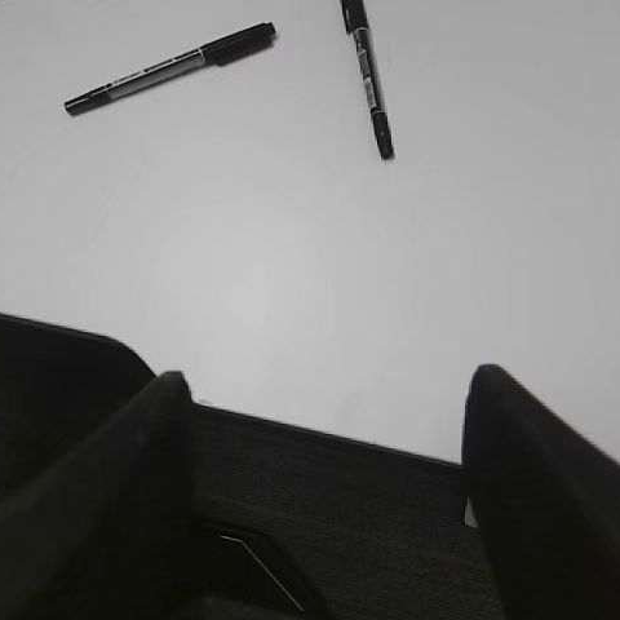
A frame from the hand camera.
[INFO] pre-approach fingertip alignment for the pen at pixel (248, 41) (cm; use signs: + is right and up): (-4.6, 4.8)
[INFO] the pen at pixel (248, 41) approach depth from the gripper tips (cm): 32.6
